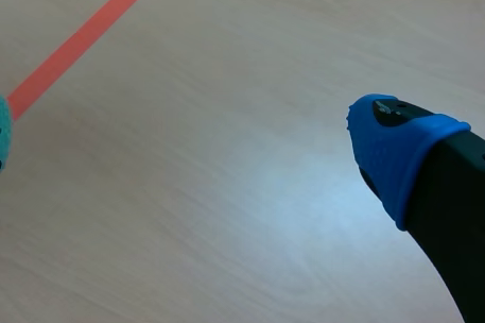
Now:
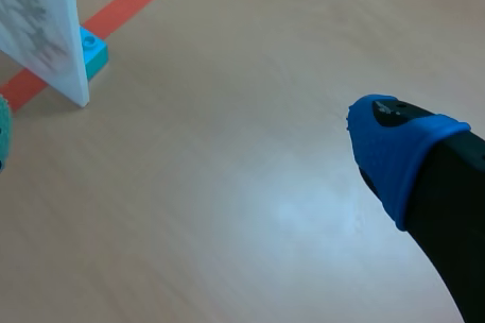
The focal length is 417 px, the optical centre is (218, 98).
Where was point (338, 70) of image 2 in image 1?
[296, 28]
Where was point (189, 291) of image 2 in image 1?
[203, 197]
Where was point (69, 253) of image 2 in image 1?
[108, 181]
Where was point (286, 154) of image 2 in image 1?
[263, 93]
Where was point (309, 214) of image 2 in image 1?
[287, 134]
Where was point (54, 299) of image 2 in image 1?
[103, 213]
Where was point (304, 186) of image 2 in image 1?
[280, 115]
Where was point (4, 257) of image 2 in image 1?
[60, 189]
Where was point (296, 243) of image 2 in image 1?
[280, 155]
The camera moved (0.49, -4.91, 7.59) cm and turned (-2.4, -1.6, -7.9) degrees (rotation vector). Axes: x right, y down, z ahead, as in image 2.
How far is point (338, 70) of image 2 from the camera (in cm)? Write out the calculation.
Same point in image 1: (296, 28)
Lens distortion: small
With the camera's turn undone = (296, 28) rotated by (2.4, 1.6, 7.9) degrees = (319, 22)
Parallax in y = 22 - 70 = -48 px
Pixels from centre = 22 - 98 = -76 px
Depth = (focal length * move down - pixels from centre * move ahead) / parallax = (417 * (-4.91) - (-76) * 7.59) / (-48) = (-2047.47 - (-576.84)) / (-48) = -1470.63 / (-48) = 30.6 cm
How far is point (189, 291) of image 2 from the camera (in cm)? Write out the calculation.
Same point in image 1: (203, 197)
Lens distortion: small
With the camera's turn undone = (203, 197) rotated by (2.4, 1.6, 7.9) degrees = (203, 177)
Parallax in y = 177 - 291 = -114 px
Pixels from centre = 177 - 98 = 79 px
Depth = (focal length * move down - pixels from centre * move ahead) / parallax = (417 * (-4.91) - 79 * 7.59) / (-114) = (-2047.47 - 599.61) / (-114) = -2647.08 / (-114) = 23.2 cm
